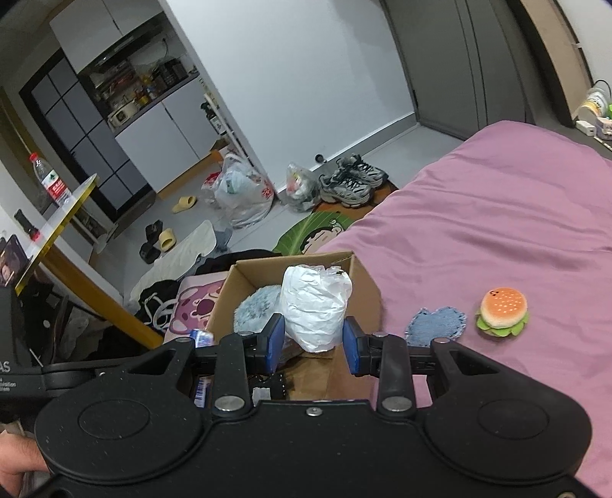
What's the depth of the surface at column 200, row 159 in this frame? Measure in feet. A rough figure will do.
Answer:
7
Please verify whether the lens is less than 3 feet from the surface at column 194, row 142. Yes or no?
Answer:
no
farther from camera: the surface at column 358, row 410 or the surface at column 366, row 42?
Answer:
surface at column 366, row 42
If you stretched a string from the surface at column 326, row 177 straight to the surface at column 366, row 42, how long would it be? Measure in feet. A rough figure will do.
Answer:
2
